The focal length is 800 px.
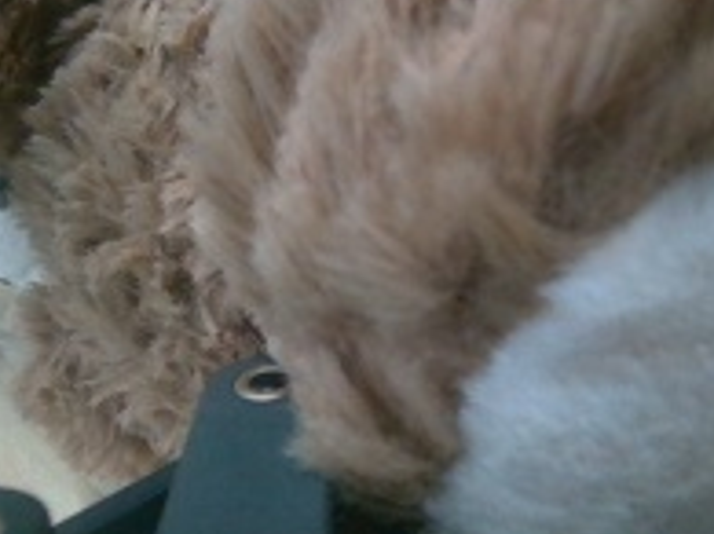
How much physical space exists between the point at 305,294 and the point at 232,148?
1.6 cm

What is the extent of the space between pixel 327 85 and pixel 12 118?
0.419 ft

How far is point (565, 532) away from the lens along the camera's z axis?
0.064 metres

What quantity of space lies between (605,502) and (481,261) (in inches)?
0.87

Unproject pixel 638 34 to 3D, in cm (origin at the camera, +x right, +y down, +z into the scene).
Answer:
(2.0, -1.6, 5.2)

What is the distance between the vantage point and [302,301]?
6.8 cm

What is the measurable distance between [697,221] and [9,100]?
0.152 meters

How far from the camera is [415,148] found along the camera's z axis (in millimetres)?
59

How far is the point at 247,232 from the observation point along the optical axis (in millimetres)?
73

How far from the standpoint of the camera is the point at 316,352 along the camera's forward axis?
6.8 centimetres

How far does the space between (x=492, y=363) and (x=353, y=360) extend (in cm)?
1.2

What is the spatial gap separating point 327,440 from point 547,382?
0.019 meters

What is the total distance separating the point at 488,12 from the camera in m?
0.056

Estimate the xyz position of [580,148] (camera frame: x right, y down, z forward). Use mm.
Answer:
(16, -9, 56)

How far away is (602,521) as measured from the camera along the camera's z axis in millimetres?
63

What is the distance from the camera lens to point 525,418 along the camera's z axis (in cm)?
6.2

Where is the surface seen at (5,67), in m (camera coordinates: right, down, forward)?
(-0.069, -0.040, 0.165)

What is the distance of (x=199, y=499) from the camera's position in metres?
0.066
